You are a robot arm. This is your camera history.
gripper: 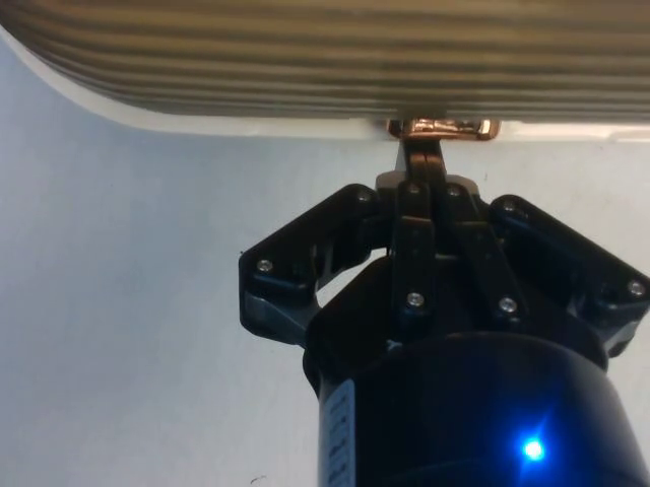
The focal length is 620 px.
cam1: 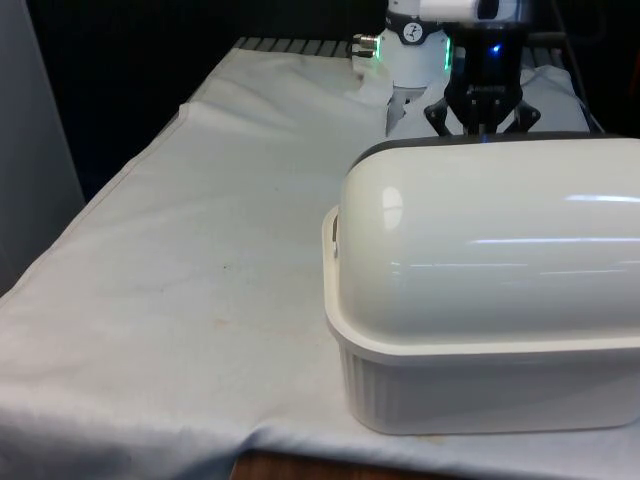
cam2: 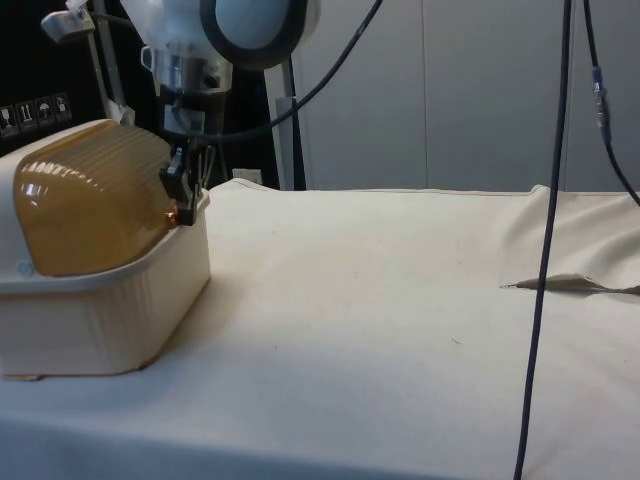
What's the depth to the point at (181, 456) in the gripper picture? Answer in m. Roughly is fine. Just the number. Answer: 0.52
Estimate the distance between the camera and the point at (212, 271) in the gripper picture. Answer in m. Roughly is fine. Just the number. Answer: 0.44
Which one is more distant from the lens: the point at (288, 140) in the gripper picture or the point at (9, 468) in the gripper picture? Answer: point at (9, 468) in the gripper picture
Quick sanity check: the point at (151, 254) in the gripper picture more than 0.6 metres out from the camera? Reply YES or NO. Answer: NO
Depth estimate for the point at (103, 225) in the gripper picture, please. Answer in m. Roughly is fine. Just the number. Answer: 0.42
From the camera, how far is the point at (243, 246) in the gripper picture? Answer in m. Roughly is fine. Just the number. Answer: 0.43
